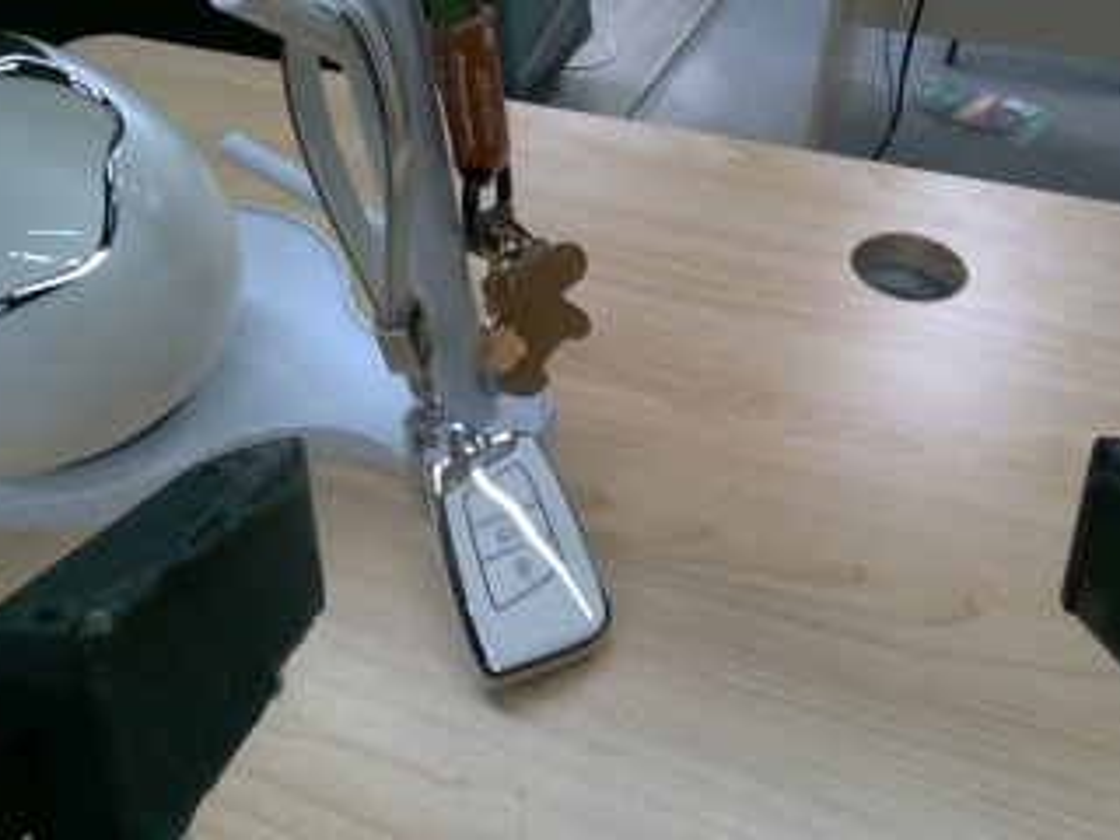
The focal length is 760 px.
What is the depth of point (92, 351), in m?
0.199
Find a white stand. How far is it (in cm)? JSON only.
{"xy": [299, 383], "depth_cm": 27.0}
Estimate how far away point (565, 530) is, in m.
0.215
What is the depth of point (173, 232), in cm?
21.5
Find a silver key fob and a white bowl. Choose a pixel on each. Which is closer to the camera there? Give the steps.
Silver key fob: pixel (523, 582), depth: about 20.7 cm
White bowl: pixel (61, 215), depth: about 26.2 cm
Compare the depths: 20.7 < 26.2
Closer to the camera: silver key fob
